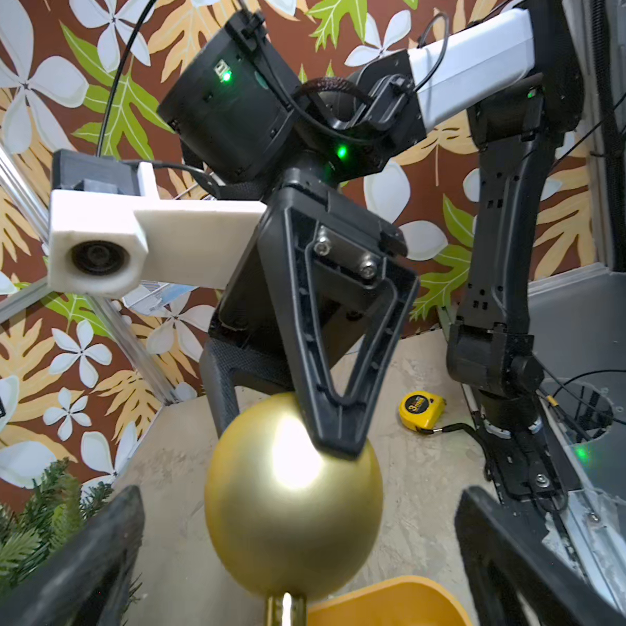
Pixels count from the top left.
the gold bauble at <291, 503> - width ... 0.051 m
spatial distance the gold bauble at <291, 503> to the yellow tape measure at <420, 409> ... 0.461 m
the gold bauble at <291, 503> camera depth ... 0.091 m
